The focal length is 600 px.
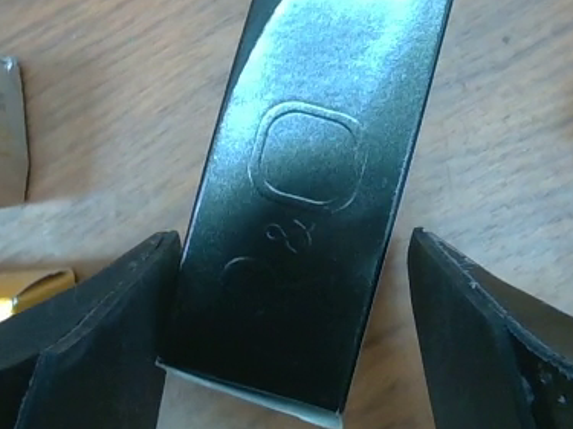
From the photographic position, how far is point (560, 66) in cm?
16.2

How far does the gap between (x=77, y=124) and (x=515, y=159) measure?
12.2 centimetres

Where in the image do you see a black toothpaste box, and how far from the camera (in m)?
[317, 106], 0.119 m

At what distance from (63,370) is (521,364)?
0.060 metres

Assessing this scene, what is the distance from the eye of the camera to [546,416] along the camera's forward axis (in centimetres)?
7.1

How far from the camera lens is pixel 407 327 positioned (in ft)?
0.553

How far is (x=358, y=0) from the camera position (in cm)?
11.8

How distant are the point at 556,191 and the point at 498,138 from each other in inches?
0.87

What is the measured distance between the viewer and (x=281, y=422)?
0.562 feet

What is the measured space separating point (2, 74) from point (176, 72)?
0.146 ft

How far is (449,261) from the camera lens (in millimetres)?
122

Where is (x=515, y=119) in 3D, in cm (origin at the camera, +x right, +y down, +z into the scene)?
(6.4, -2.6, 16.4)

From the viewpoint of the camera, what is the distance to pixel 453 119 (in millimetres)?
164

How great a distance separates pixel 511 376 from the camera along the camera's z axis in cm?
8.3

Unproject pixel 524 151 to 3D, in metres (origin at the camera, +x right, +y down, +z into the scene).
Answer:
(0.066, -0.017, 0.164)

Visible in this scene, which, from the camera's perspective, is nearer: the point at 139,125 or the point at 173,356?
the point at 173,356

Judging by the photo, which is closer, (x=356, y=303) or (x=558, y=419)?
(x=558, y=419)

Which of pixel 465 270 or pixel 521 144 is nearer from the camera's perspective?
pixel 465 270
